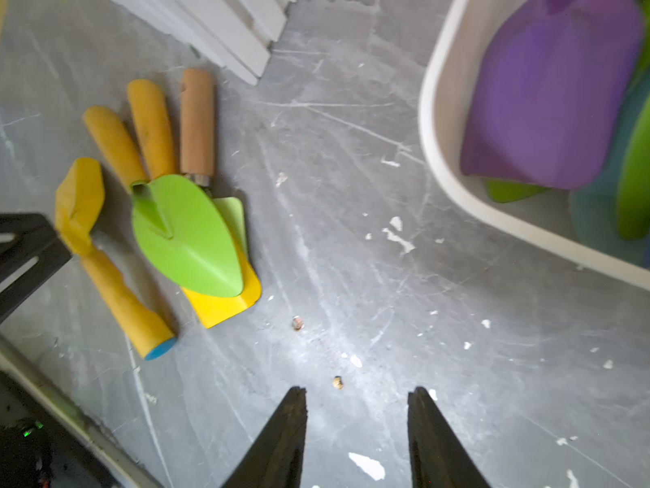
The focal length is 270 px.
(1) If this picture were projected onto a translucent screen, which side would the pale wooden handle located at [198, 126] be on for someone watching from behind it: right or left?
Solution: right
(2) Slicing the image top to bottom at a point between the pale wooden handle and the yellow spade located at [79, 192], would the pale wooden handle be in the right or left half?
Solution: right
(3) To separate the yellow spade from the gripper, is it good advice to move the yellow spade toward the camera image's left?
Solution: yes
